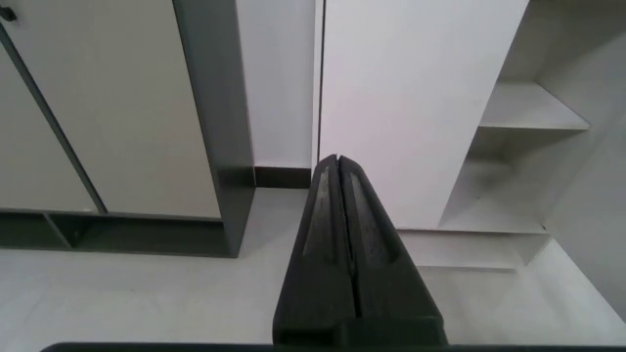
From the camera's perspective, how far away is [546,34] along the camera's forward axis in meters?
0.585

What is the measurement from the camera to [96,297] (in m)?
0.602

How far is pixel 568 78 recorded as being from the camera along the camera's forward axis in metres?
0.551

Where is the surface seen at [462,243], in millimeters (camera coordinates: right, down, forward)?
(319, 137, 678)

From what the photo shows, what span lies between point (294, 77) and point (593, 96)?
515 millimetres

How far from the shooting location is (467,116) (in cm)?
44.0

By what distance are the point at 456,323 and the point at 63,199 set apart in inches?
29.35

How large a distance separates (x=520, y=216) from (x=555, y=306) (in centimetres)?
18.6

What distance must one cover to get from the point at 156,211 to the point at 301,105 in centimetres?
36.5

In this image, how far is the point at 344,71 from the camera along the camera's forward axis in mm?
409

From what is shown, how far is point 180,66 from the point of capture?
0.412 metres

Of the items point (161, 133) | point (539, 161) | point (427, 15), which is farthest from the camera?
point (539, 161)

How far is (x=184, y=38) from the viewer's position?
0.394 m

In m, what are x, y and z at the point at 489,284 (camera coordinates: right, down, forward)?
(0.356, 0.210, 0.638)

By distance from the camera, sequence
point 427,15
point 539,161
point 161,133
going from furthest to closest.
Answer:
point 539,161 → point 161,133 → point 427,15

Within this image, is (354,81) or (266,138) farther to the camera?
(266,138)

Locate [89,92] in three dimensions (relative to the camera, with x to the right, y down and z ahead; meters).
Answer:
(-0.307, -0.120, 0.437)

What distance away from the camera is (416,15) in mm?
363

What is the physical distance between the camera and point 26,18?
37.8 cm

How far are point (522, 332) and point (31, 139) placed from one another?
883 millimetres

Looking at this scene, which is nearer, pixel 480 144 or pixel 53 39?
pixel 53 39

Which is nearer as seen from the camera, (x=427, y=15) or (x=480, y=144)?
(x=427, y=15)

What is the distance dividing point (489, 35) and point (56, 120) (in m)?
0.600
